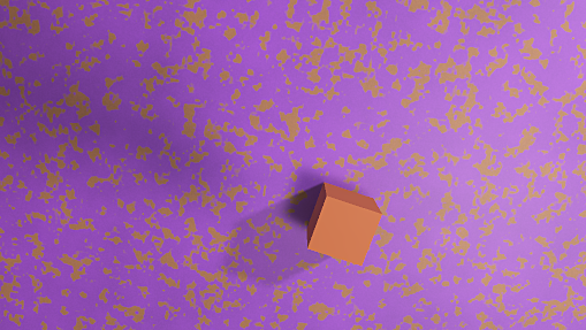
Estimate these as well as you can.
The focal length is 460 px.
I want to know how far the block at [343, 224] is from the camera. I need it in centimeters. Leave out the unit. 20.8
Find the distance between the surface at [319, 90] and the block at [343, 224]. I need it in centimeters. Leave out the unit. 6.5
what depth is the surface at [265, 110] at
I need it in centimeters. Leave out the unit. 22.5
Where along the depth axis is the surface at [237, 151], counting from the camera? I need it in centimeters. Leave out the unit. 22.9
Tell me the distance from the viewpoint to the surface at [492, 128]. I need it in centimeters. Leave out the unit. 22.5
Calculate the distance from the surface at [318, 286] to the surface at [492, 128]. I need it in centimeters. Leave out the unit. 11.8
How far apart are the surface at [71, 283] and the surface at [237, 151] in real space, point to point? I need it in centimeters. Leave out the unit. 11.4
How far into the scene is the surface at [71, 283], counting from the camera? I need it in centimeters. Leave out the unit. 24.5
